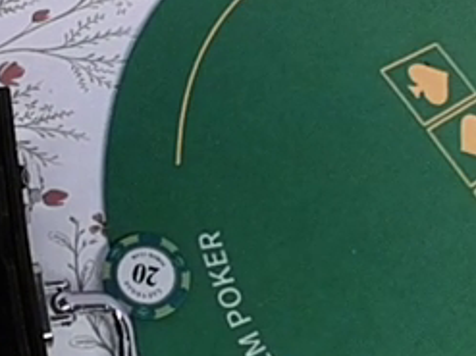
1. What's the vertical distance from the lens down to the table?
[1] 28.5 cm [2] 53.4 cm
[1]
